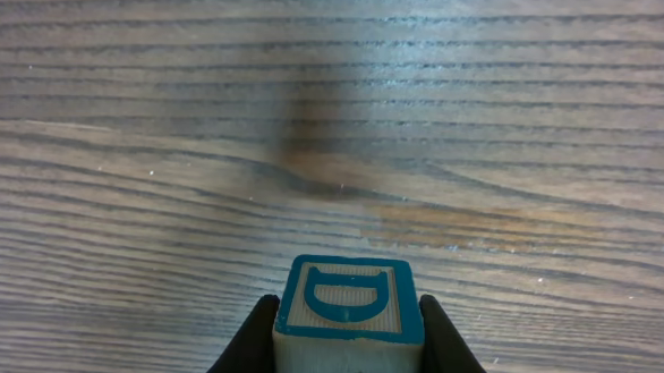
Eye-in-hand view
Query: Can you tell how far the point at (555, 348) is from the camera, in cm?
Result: about 15.7 centimeters
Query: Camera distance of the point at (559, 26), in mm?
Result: about 127 millimeters
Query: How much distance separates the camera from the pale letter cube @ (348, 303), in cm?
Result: about 8.1 centimeters
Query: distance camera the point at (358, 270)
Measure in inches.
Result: about 3.6 inches
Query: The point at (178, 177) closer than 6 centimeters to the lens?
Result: no
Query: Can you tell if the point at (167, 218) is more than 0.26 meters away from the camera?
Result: no
